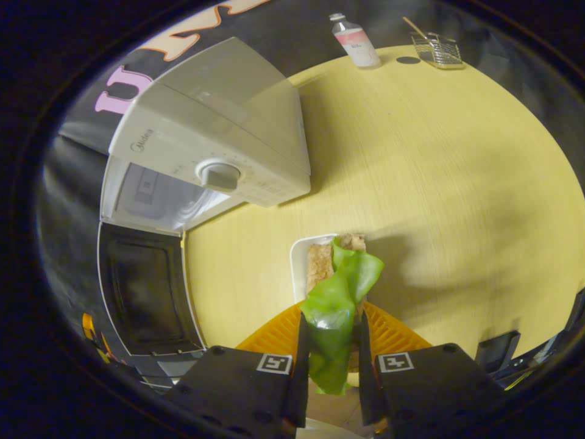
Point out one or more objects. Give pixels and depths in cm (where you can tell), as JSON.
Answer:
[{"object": "wire basket", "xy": [436, 49]}, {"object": "pink label", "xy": [356, 38]}, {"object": "small white plate", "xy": [299, 262]}, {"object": "white microwave", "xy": [226, 146], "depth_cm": 15.1}, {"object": "green lettuce leaf", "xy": [339, 286]}]

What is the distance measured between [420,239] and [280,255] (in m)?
0.192

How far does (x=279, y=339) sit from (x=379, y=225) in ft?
0.583

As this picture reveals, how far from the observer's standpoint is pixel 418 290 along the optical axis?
6.48 inches

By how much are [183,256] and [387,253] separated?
0.475 meters

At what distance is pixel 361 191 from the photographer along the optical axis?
0.233 meters

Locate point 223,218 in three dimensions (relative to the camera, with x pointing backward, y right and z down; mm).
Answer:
(-379, -139, -3)

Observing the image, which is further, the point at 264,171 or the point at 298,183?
the point at 298,183

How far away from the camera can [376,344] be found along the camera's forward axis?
0.074 m

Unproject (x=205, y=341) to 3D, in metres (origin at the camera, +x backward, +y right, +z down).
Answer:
(-0.375, -0.249, 0.345)

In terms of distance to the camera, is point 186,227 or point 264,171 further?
point 186,227

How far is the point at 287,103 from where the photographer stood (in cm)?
26.3

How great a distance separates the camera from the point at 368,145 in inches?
9.53

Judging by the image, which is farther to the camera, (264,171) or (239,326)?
(239,326)

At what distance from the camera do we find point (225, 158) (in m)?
0.165

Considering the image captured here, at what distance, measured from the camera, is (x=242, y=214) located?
1.148ft

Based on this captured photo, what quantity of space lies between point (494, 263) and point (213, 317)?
0.500m

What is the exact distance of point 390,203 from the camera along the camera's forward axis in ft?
0.685
